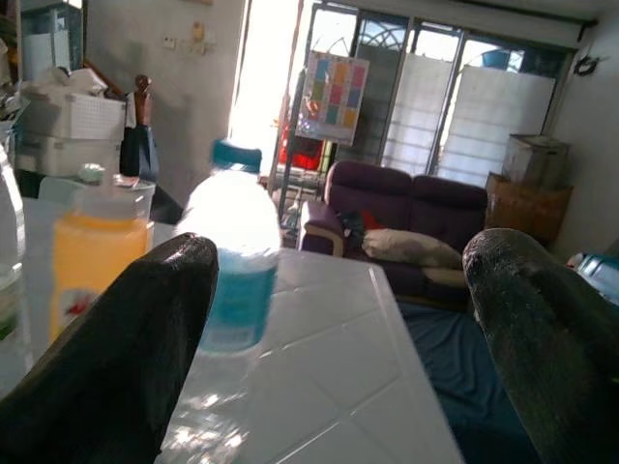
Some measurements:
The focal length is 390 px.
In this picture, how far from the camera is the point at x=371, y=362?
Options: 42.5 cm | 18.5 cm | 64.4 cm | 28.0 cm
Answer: 42.5 cm
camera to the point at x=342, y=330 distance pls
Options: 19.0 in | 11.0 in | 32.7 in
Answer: 19.0 in
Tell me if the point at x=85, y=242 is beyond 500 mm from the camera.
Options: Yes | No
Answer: No
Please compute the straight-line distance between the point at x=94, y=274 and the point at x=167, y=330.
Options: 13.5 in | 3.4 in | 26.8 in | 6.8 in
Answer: 6.8 in
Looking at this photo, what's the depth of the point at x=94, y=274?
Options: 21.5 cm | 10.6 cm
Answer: 21.5 cm
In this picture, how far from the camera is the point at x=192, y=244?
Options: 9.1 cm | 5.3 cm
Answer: 9.1 cm
